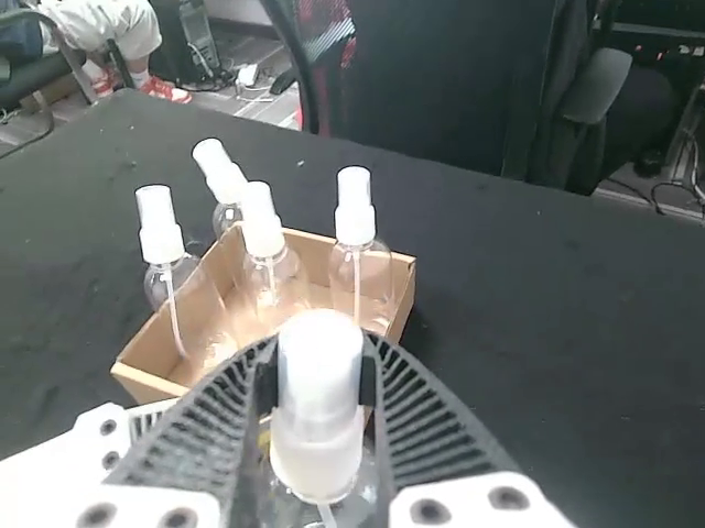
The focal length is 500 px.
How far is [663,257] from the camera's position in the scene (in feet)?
1.266

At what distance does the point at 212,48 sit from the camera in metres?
2.415

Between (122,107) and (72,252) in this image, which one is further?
(122,107)

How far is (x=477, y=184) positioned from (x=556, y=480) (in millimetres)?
267

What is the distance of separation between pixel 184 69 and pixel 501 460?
2.576 meters

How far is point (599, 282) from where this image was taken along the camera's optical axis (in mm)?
378

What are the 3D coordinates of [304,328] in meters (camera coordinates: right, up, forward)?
(-0.010, -0.017, 0.119)

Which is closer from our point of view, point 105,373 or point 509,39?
point 105,373

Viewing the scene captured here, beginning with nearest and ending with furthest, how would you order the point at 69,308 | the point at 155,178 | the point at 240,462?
the point at 240,462 → the point at 69,308 → the point at 155,178

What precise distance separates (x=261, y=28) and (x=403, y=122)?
220.9 cm

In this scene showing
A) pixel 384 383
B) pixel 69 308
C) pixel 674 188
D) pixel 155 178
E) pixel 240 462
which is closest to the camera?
pixel 240 462

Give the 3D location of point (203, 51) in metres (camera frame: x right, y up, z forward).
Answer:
(-0.681, 0.988, 2.384)

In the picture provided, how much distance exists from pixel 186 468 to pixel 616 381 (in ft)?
1.040

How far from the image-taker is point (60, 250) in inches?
18.44

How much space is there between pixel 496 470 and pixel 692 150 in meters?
1.877

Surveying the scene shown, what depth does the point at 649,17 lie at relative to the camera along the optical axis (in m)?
1.396

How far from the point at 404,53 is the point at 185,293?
1.683ft

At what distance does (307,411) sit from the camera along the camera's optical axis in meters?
0.120

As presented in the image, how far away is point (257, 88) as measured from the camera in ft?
7.622

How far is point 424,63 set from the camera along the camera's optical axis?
67.1 centimetres

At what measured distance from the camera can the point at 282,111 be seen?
2.161m

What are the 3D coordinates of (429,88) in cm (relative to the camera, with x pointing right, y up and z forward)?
(11.5, 23.7, 69.5)

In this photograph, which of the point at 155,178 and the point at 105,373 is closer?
the point at 105,373
